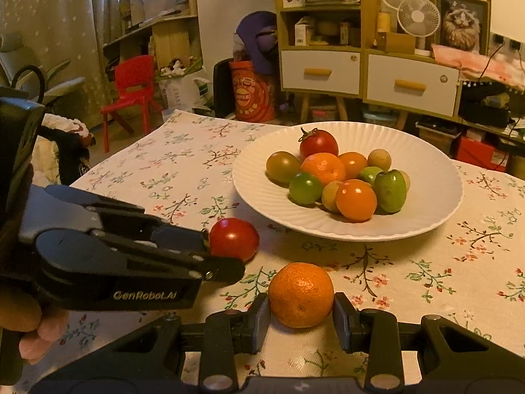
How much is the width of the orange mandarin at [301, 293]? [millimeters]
32 millimeters.
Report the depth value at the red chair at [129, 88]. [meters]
1.357 meters.
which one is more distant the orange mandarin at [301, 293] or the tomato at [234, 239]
The tomato.
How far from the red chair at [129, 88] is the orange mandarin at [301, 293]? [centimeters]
187.2 centimeters.
